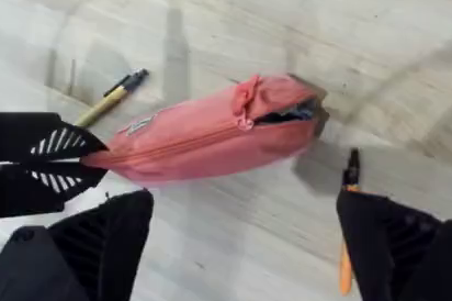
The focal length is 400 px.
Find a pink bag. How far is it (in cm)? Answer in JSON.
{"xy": [221, 134], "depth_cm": 33.1}
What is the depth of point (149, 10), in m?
0.43
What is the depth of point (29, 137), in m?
0.33
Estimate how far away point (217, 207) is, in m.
0.44
